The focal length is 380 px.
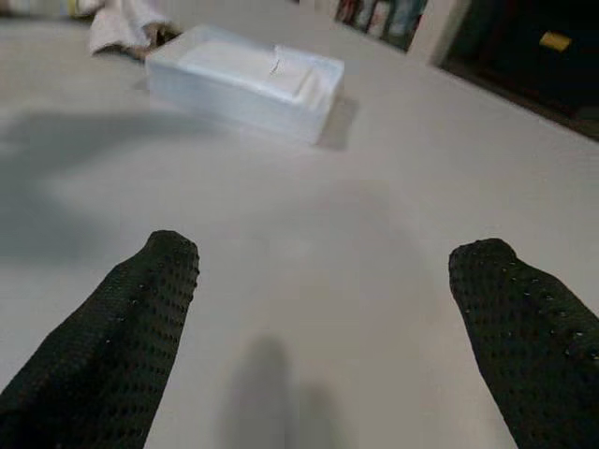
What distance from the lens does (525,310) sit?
0.227ft

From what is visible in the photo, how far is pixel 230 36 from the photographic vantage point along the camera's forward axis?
37.1cm

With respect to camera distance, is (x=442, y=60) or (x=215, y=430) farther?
(x=442, y=60)

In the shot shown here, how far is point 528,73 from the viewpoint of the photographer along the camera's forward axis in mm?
865

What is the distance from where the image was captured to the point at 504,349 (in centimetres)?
7.6

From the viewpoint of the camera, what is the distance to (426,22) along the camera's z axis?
92.1 cm

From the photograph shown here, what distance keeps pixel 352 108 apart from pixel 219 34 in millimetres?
150

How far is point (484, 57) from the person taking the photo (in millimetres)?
913

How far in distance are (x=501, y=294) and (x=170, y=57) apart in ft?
1.031

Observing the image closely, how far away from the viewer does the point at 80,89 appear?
30.3cm

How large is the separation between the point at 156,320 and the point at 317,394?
109 mm

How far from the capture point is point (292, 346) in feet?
0.571

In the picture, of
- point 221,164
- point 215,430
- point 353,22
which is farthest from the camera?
point 353,22

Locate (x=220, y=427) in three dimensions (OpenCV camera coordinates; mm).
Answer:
(-30, 79, 143)

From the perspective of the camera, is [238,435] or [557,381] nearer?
[557,381]

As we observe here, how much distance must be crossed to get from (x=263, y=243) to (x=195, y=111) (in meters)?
0.156

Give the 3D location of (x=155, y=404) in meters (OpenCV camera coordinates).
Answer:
(-0.028, 0.036, 0.074)

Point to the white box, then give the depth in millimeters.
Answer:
(245, 78), 306 millimeters
